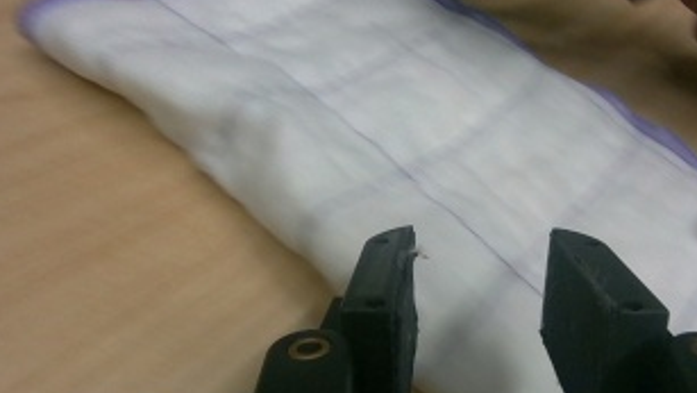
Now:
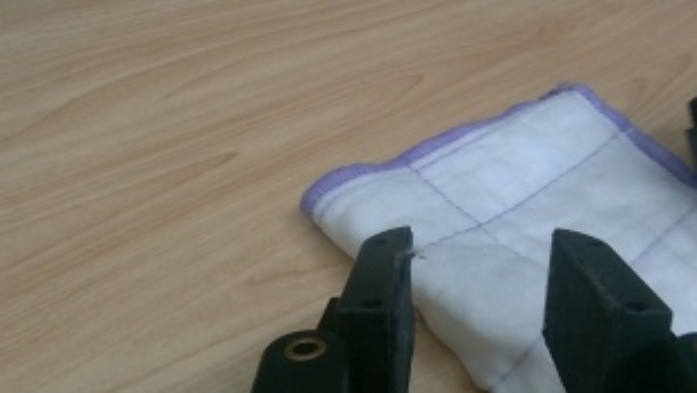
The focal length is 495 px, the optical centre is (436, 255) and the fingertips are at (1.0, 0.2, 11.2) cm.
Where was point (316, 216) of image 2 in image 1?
[40, 39]
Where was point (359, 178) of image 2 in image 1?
[88, 2]
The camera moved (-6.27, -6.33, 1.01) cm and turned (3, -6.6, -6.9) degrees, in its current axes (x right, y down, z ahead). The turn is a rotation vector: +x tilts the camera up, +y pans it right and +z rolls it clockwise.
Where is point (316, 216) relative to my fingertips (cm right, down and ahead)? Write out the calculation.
Same point in image 1: (40, 39)
Lens distortion: small
Without the rotation = (40, 39) rotated by (-3, 6.6, 6.9) degrees = (157, 46)
Parallax in y = 46 - 216 = -170 px
Pixels from centre = 46 - 255 = -209 px
Depth = (focal length * move down - pixels from centre * move ahead) / parallax = (495 * (-6.33) - (-209) * 1.01) / (-170) = (-3133.35 - (-211.09)) / (-170) = -2922.26 / (-170) = 17.2 cm
Right of the camera = (x - centre x) * depth / focal length = (316 - 436) * 17.2 / 495 = -4.2 cm
Down from the camera = (y - centre y) * depth / focal length = (216 - 255) * 17.2 / 495 = -1.4 cm
Offset = (right, down, depth) - fingertips = (-4.2, -1.4, 17.2) - (1.0, 0.2, 11.2) = (-5.2, -1.6, 6.0) cm
Between the fingers? no
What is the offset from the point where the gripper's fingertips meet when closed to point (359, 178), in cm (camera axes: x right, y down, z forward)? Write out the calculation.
Same point in image 1: (88, 2)
Lens distortion: small
Without the rotation = (88, 2) rotated by (-3, 6.6, 6.9) degrees = (202, 16)
Parallax in y = 16 - 178 = -162 px
Pixels from centre = 16 - 255 = -239 px
Depth = (focal length * move down - pixels from centre * move ahead) / parallax = (495 * (-6.33) - (-239) * 1.01) / (-162) = (-3133.35 - (-241.39)) / (-162) = -2891.96 / (-162) = 17.9 cm
Right of the camera = (x - centre x) * depth / focal length = (359 - 436) * 17.9 / 495 = -2.8 cm
Down from the camera = (y - centre y) * depth / focal length = (178 - 255) * 17.9 / 495 = -2.8 cm
Offset = (right, down, depth) - fingertips = (-2.8, -2.8, 17.9) - (1.0, 0.2, 11.2) = (-3.8, -3.0, 6.7) cm
Between the fingers? no
